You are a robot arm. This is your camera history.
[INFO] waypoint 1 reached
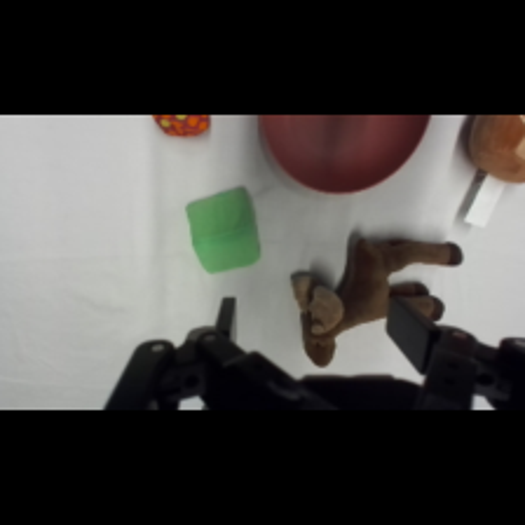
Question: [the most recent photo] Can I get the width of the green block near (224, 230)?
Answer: 76 mm.

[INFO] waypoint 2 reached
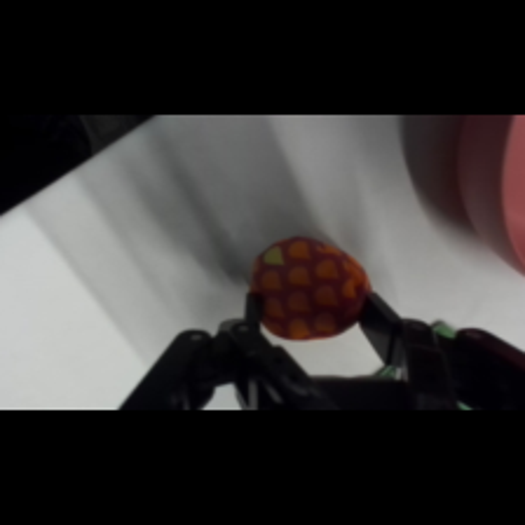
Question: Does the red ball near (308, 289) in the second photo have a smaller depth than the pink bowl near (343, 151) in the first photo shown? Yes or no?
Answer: Yes.

